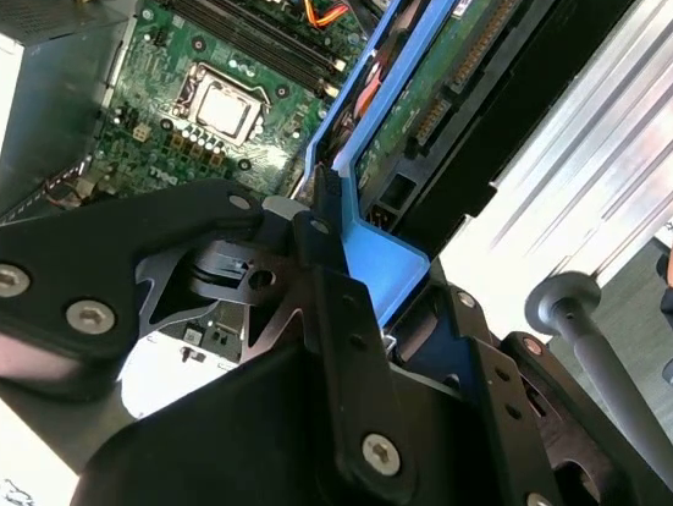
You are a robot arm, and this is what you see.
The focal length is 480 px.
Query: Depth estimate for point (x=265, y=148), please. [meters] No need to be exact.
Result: Close to 0.43 m.
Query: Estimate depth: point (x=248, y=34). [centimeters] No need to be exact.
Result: Point (x=248, y=34) sits about 38 cm away.
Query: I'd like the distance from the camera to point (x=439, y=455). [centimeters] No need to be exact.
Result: About 8 cm from the camera.
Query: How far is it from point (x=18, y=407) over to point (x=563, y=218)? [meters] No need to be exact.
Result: They're about 0.50 m apart.
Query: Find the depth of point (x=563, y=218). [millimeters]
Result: About 482 mm.
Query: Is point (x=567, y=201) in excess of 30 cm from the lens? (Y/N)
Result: Y
